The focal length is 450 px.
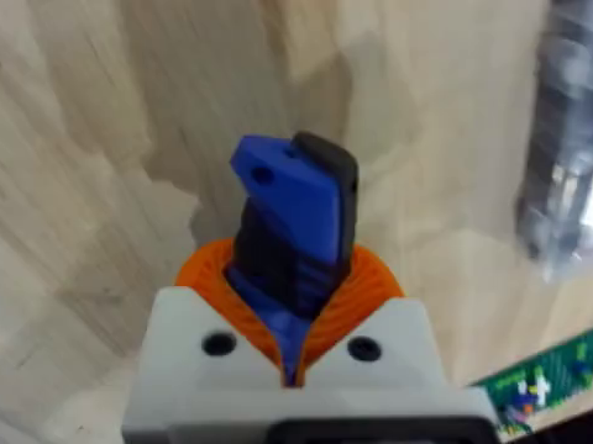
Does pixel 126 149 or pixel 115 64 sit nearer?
pixel 115 64

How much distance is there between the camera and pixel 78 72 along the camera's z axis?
16.3cm

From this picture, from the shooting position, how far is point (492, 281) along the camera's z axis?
0.363 meters

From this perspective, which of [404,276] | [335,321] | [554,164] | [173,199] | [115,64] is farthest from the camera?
[404,276]

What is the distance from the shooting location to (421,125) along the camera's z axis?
23.0 centimetres

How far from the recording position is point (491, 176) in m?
0.273

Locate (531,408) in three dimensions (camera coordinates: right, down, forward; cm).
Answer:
(31.8, 25.4, 63.1)

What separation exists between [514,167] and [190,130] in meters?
0.192

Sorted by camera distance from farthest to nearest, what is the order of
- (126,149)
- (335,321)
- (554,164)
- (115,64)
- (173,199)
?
(554,164) → (173,199) → (126,149) → (115,64) → (335,321)

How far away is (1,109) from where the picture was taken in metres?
0.163

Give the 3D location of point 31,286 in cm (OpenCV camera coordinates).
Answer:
(-13.6, 3.3, 22.6)

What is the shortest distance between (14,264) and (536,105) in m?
0.277

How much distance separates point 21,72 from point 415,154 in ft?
0.603

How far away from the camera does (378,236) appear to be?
28.1 cm

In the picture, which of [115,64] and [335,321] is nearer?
[335,321]

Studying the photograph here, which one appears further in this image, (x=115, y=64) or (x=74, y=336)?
(x=74, y=336)

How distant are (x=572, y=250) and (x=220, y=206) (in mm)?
227

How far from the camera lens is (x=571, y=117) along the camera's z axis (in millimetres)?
222

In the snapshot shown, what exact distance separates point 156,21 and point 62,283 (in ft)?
0.476

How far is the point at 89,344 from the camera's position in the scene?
27.2 centimetres

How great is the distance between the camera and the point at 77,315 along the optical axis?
0.821 ft

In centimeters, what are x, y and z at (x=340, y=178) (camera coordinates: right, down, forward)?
(1.4, -1.5, 15.1)

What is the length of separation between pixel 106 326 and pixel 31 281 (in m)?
0.056
